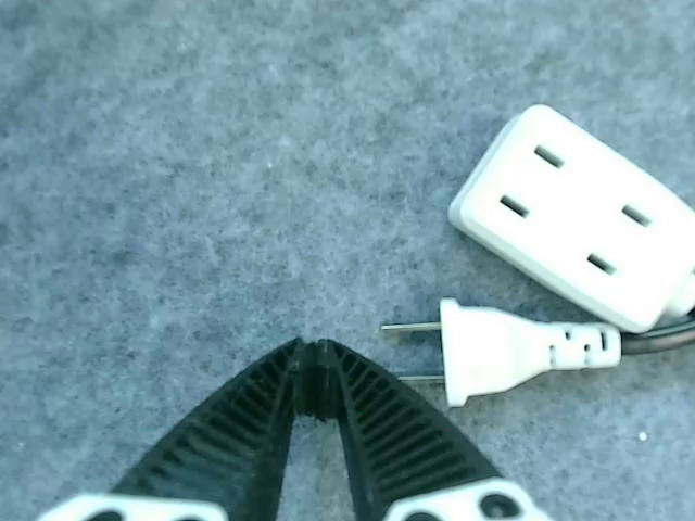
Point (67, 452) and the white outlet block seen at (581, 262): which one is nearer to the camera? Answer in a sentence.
Of point (67, 452) and the white outlet block seen at (581, 262), the camera is closer to the white outlet block seen at (581, 262).
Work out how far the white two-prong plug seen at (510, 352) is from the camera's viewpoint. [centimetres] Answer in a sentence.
The range from the camera to the white two-prong plug seen at (510, 352) is 10.7cm.
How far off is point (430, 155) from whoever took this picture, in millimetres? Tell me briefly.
The camera sees point (430, 155) at a depth of 119mm.
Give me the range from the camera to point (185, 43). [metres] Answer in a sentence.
Seen from the camera, point (185, 43) lies at a depth of 0.121m.
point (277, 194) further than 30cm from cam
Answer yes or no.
no
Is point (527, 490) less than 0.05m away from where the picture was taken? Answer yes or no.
no
